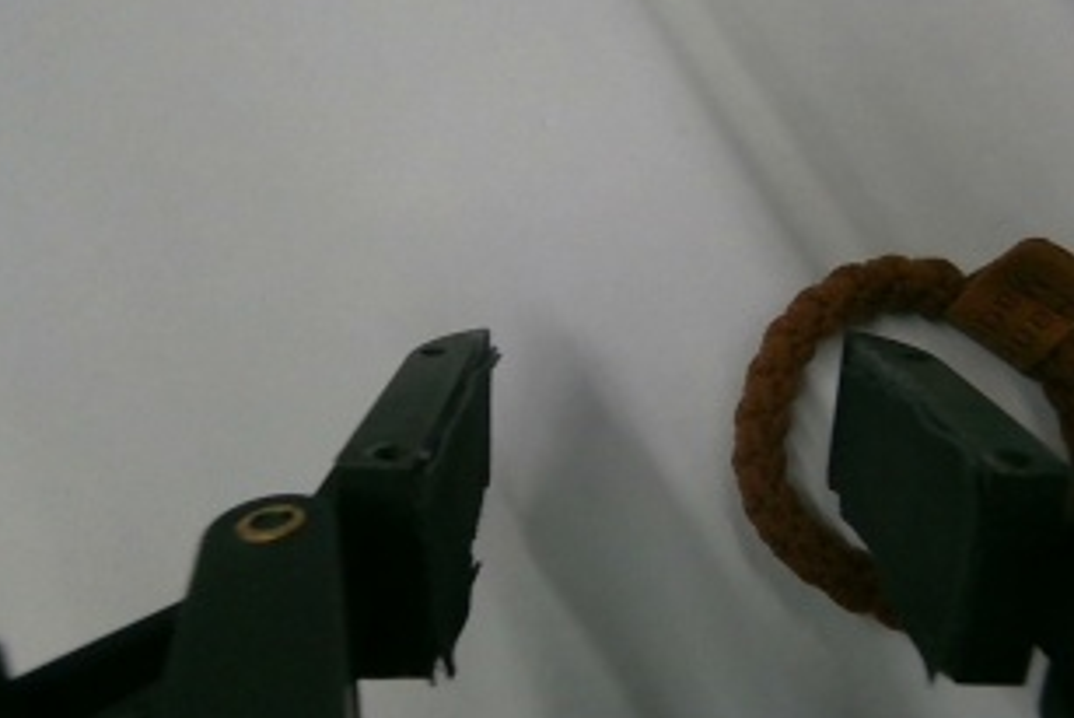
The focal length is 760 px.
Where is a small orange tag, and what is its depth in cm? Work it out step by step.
Pixel: (1037, 288)
Edge pixels: (995, 353), (1063, 251)
Apparent size = √((1063 − 995)² + (353 − 251)²) = 123 px
Physical size ≈ 1.6 cm
Depth = focal length × physical size / apparent size = 760 × 1.6 / 123 = 9.9 cm
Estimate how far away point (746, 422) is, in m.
0.110
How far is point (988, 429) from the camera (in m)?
0.071
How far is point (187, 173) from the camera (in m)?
0.137
